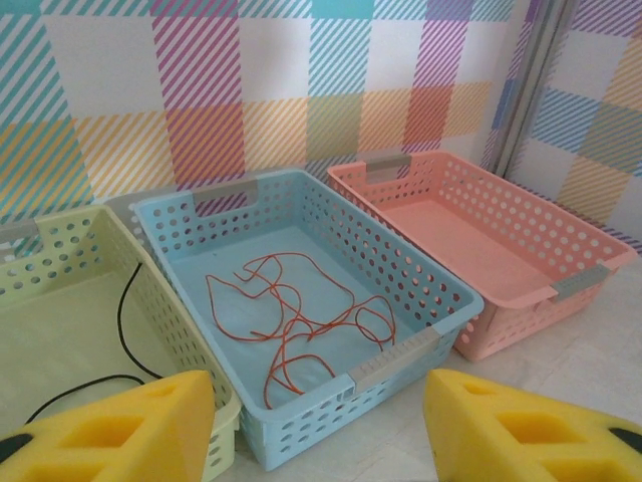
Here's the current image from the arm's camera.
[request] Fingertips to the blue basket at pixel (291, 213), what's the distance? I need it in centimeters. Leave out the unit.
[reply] 43.8
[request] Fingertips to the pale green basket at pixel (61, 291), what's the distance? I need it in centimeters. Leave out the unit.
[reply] 41.1
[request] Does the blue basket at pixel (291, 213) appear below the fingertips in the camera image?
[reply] no
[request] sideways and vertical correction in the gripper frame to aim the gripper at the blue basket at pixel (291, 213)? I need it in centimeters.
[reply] 3.1 left, 12.3 down
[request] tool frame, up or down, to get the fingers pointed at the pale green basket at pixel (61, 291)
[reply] down
